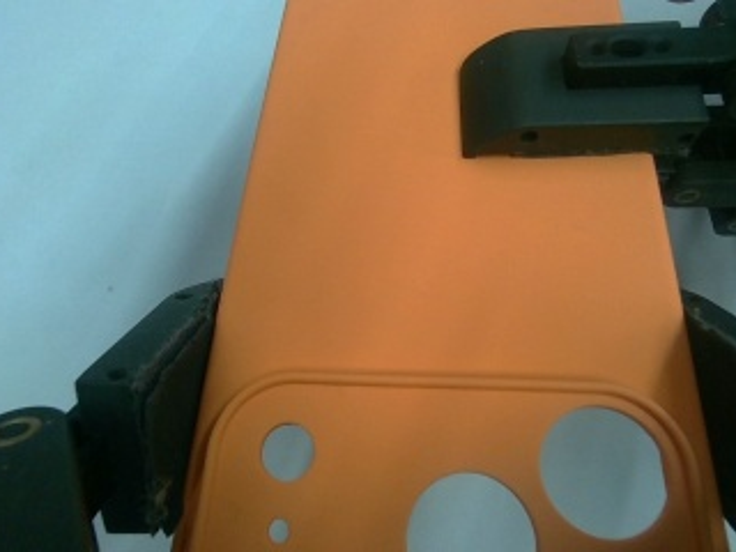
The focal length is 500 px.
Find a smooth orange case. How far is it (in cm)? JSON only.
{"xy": [449, 304], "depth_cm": 7.2}
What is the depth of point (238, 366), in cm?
7.1
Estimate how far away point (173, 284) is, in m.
0.17
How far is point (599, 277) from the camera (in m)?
0.07
